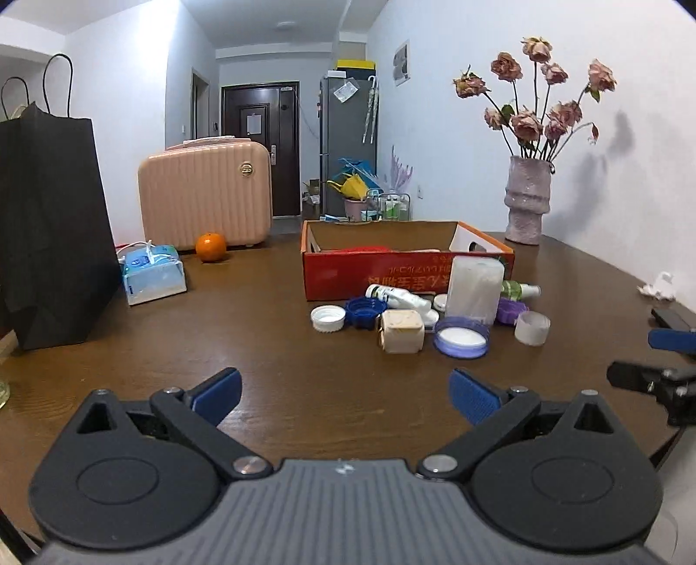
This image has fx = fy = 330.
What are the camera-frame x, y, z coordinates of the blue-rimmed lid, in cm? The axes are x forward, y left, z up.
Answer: [35.1, -13.2, -5.3]
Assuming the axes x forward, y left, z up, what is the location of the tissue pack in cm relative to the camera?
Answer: [43.1, 29.4, 1.8]
